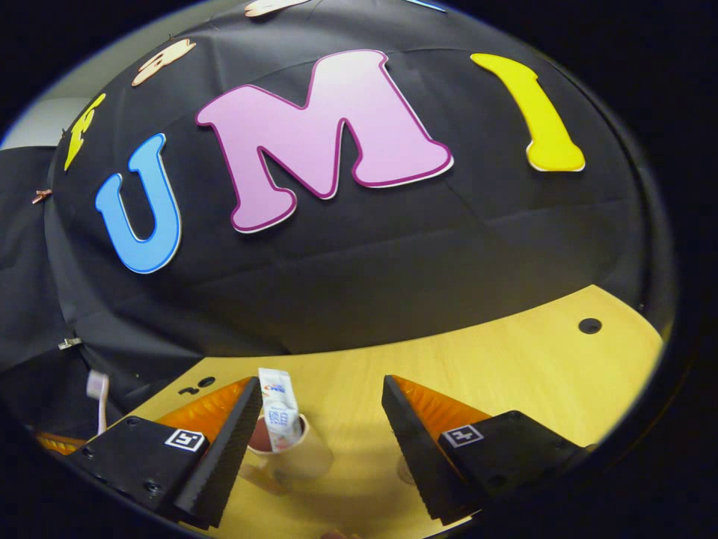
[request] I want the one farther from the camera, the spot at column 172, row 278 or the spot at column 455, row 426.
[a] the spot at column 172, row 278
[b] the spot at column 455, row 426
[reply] a
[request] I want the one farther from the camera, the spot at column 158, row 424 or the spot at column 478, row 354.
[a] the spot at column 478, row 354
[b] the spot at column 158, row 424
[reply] a
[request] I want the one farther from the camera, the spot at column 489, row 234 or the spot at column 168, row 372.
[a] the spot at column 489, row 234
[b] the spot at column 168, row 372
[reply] b
